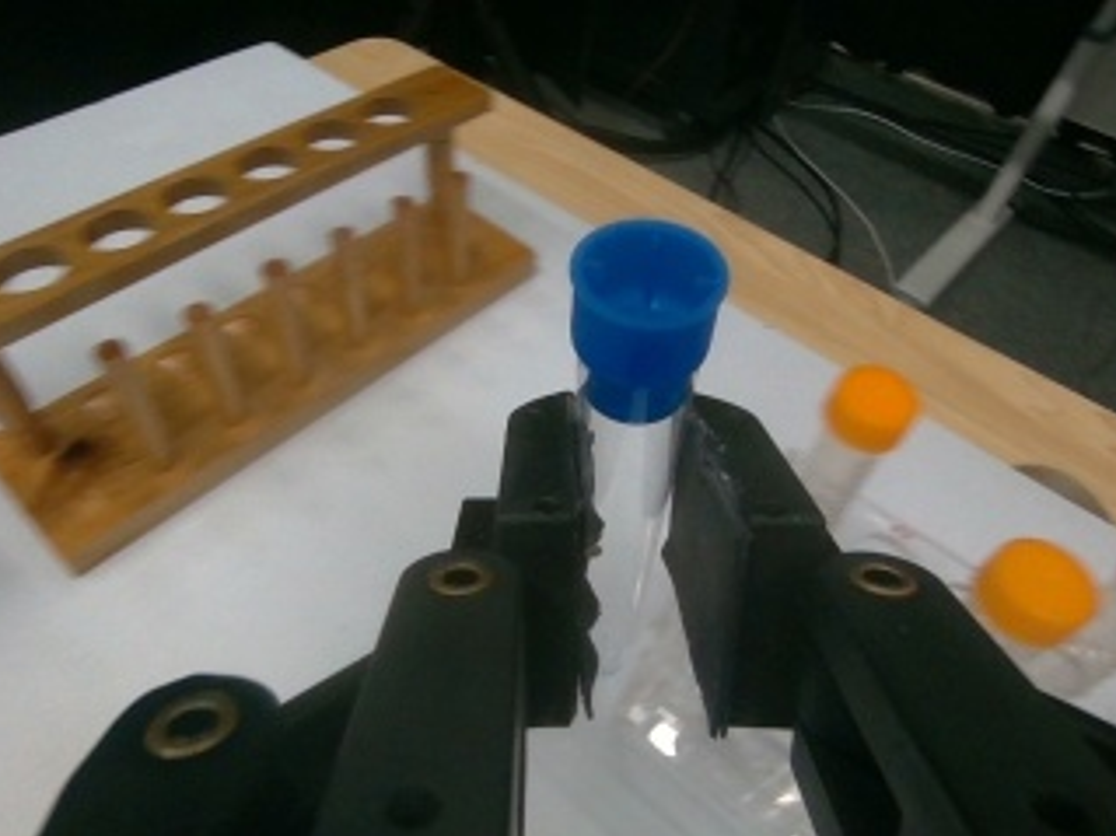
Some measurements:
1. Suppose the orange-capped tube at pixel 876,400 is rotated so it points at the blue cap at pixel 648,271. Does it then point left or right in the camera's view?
left
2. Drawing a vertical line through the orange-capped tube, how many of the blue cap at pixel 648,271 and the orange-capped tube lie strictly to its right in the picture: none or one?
none
